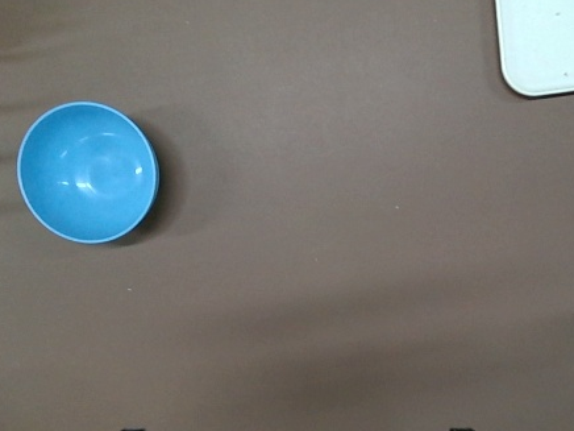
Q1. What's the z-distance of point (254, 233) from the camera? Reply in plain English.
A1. It's 55.0 cm away.

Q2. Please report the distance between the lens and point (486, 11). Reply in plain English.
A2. It's roughly 51.1 cm from the lens.

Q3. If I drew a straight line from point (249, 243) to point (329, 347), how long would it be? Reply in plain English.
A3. Roughly 14.3 cm in a straight line.

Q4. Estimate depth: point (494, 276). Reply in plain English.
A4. Roughly 52.7 cm.

